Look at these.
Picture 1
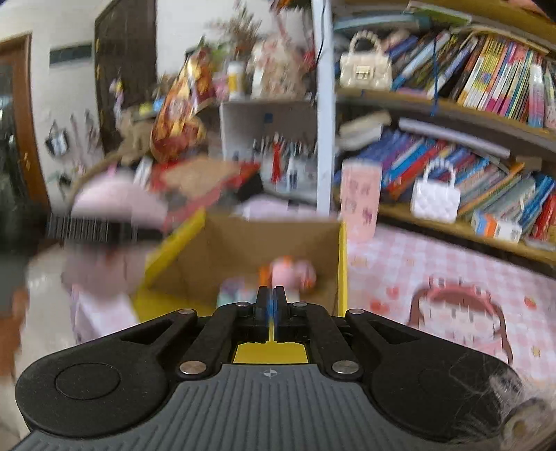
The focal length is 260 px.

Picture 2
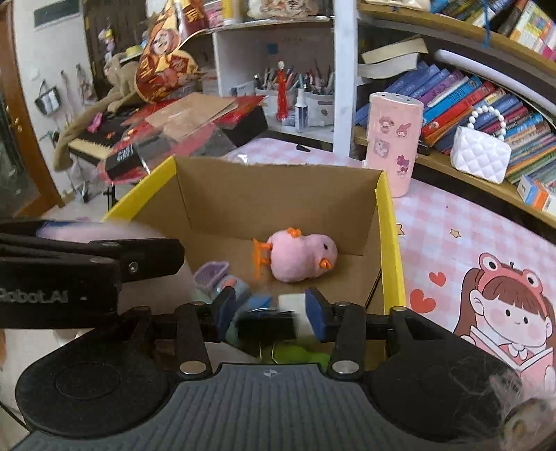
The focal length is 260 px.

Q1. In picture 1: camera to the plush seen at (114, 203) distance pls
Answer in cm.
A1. 16.4

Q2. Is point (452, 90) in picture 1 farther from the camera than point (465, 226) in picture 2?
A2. Yep

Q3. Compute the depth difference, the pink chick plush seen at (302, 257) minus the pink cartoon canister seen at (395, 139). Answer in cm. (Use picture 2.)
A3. -8.4

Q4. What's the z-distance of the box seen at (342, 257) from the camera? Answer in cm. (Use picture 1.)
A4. 30.3

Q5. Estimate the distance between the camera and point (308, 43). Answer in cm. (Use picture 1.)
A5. 61.5

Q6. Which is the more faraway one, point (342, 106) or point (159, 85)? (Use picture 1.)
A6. point (159, 85)

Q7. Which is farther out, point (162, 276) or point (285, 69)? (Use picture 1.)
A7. point (285, 69)

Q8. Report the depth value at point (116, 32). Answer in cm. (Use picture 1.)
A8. 138.2

